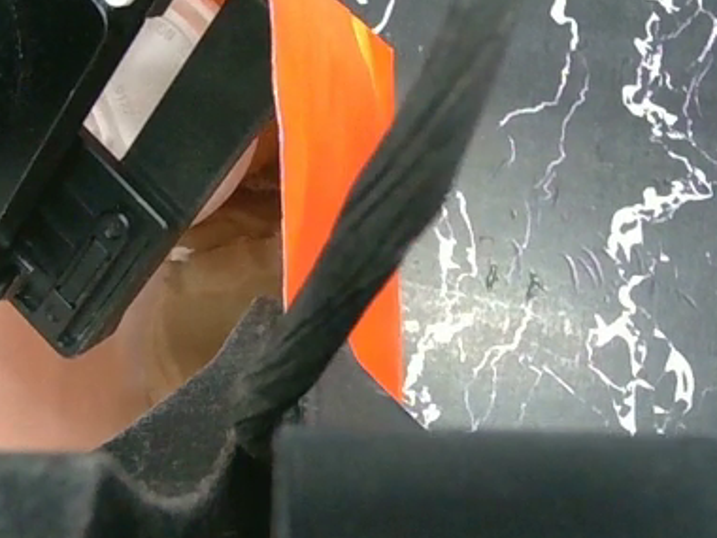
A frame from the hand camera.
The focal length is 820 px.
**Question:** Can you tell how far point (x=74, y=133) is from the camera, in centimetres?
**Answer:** 16.6 cm, roughly.

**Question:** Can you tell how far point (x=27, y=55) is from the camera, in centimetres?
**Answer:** 15.5 cm, roughly.

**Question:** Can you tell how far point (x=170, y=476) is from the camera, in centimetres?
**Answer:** 3.9 cm, roughly.

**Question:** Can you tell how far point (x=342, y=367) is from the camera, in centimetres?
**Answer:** 10.7 cm, roughly.

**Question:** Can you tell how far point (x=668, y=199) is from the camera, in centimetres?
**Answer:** 42.4 cm, roughly.

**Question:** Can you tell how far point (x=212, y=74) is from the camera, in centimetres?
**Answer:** 16.9 cm, roughly.

